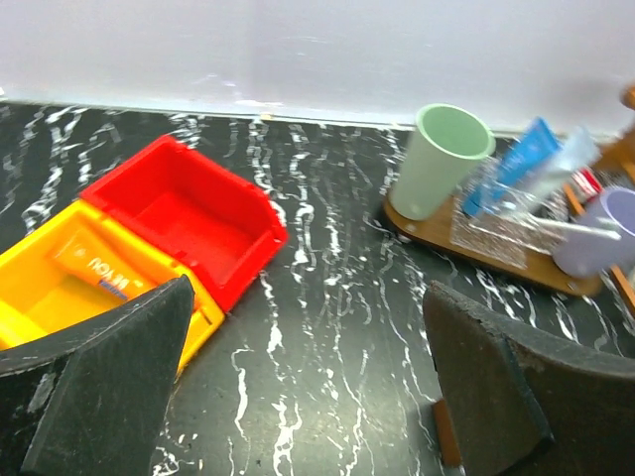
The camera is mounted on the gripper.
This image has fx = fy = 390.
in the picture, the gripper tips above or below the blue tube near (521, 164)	Below.
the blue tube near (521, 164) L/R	Right.
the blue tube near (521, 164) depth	44 cm.
